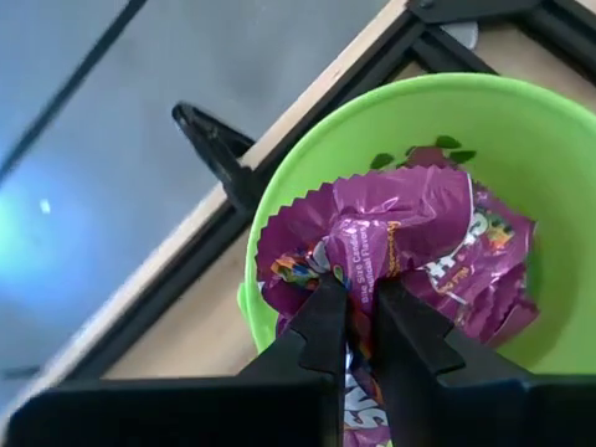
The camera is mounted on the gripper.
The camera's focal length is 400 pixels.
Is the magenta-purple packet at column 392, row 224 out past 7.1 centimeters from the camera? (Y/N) Y
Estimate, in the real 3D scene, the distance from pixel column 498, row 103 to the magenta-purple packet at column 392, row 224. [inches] around 3.2 inches
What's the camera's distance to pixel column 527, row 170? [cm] around 16.6 centimeters
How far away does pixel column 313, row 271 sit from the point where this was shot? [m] around 0.111 meters
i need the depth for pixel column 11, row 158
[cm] around 175.2 centimeters
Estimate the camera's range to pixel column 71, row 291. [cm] around 155.1 centimeters
